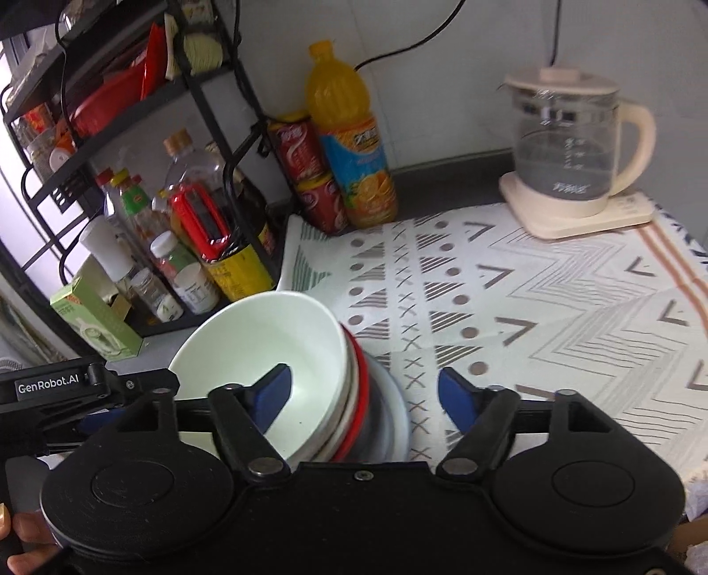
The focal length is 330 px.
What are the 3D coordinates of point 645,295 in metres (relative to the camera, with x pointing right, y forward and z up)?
(0.320, 0.272, -0.005)

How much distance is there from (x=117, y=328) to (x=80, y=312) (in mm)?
71

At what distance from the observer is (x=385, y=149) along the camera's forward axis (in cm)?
48.8

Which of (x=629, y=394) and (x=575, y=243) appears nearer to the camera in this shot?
(x=629, y=394)

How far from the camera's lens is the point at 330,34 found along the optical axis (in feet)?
1.151

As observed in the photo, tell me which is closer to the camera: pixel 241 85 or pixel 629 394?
pixel 629 394

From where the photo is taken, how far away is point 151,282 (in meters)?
0.418

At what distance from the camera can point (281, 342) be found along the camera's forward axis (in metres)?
0.256

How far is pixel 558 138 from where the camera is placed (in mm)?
293

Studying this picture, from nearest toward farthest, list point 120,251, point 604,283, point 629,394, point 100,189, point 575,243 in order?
point 629,394, point 604,283, point 575,243, point 120,251, point 100,189

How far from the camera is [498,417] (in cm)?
7.4

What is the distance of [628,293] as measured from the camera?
0.283 m

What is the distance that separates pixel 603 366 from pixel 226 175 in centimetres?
42.2

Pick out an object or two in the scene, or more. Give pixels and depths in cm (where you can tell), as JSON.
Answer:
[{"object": "glass kettle", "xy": [571, 151]}, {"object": "green bowl", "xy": [266, 336], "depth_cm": 25.7}, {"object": "patterned cloth", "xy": [509, 283], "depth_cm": 34.6}, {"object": "orange juice bottle", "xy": [354, 142], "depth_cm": 38.8}, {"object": "black rack", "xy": [205, 110], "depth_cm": 27.2}, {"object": "grey plate", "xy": [394, 412], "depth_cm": 23.8}]

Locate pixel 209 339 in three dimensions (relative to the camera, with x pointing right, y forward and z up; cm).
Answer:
(-12.4, 24.4, -3.9)

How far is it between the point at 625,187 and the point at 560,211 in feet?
0.417

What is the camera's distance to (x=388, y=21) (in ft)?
1.107

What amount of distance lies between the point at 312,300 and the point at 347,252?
0.254 m
